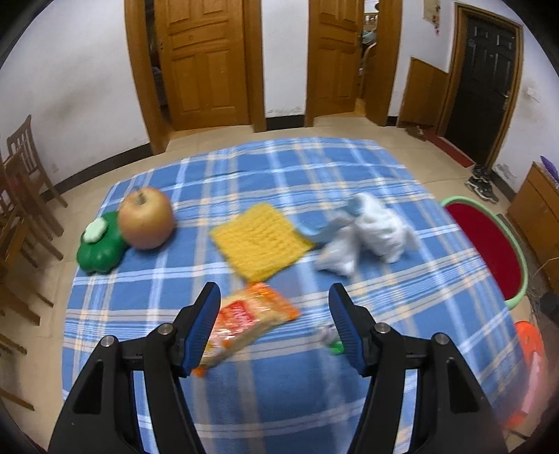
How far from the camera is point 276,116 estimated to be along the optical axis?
5.342 feet

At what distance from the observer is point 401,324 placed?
0.159 meters

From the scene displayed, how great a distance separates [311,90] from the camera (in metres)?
1.521

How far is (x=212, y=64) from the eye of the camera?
1347mm

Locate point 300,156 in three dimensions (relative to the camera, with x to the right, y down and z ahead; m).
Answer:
(0.039, -0.121, 0.335)

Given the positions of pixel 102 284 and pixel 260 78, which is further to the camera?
pixel 260 78

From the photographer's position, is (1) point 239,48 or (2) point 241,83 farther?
(2) point 241,83

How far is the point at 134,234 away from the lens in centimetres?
18.6

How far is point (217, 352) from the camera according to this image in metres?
0.136

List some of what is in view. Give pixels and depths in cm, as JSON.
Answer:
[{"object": "apple", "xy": [147, 217], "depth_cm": 18.7}, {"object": "snack packet", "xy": [250, 323], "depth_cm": 15.2}, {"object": "yellow mat", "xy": [260, 241], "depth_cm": 20.8}, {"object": "counter", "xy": [280, 391], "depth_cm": 12.9}, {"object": "small green scrap", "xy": [332, 341], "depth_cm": 15.1}, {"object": "white wad", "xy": [370, 232], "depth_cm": 16.0}]

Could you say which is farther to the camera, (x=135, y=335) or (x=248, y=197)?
(x=248, y=197)

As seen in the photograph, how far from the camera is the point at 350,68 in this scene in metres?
1.722

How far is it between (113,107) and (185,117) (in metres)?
0.753

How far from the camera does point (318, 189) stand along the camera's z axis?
0.282m

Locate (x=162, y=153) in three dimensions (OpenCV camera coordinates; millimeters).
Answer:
(-976, -664, 1558)

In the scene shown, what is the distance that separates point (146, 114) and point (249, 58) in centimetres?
91.4

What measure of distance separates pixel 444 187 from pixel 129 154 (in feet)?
8.353

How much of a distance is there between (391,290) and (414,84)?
2526 mm
